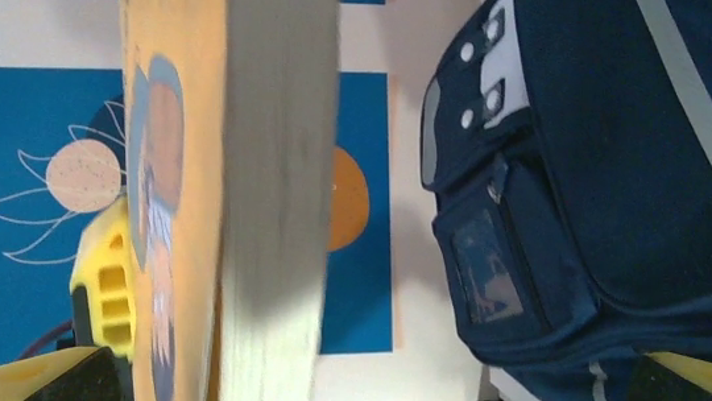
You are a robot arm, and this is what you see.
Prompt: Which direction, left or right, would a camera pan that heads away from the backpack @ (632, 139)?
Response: left

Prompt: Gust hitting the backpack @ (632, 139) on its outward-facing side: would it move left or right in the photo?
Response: left

